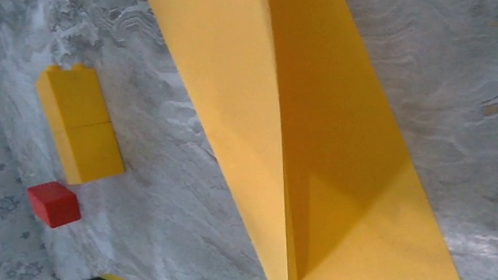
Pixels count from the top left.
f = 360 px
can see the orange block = Y
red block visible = Y
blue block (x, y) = blue block not found
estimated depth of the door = no door in view
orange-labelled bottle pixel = not visible
